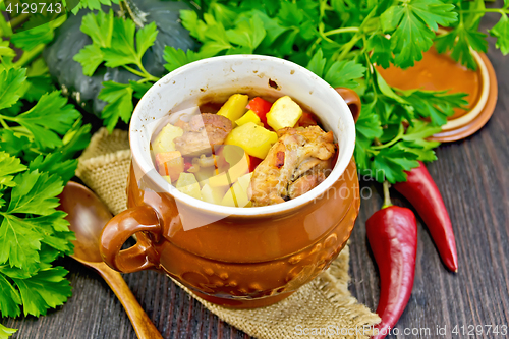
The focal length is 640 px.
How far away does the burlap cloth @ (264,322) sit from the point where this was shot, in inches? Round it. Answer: It's 13 inches away.
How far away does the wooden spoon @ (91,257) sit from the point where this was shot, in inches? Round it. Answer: It's 14 inches away.
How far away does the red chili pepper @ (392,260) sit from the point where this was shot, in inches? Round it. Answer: It's 14 inches away.
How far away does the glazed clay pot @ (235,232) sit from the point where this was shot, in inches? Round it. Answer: It's 11 inches away.
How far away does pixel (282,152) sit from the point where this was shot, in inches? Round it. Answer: It's 12 inches away.
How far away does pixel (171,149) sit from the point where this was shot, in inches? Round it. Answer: It's 12 inches away.
